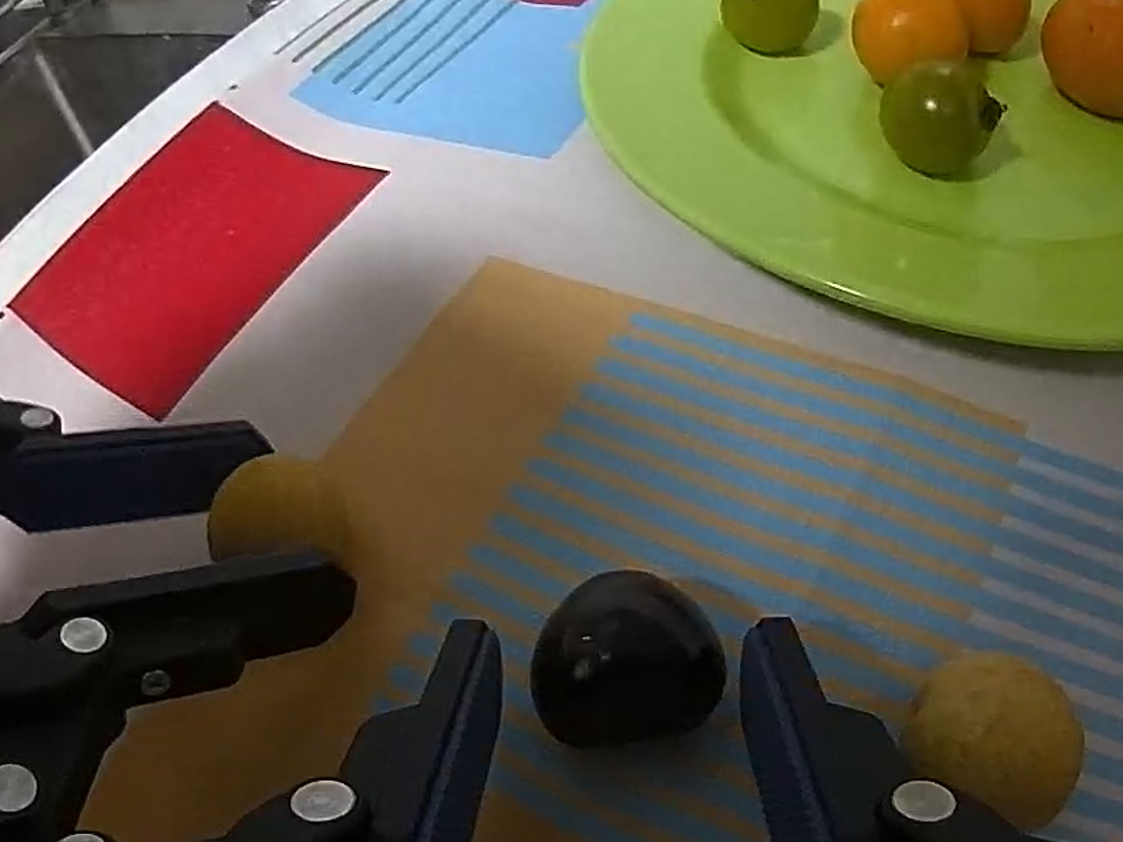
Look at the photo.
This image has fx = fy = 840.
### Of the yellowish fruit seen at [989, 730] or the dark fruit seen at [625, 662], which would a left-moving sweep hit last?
The dark fruit

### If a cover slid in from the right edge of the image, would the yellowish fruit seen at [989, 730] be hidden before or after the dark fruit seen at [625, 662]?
Before

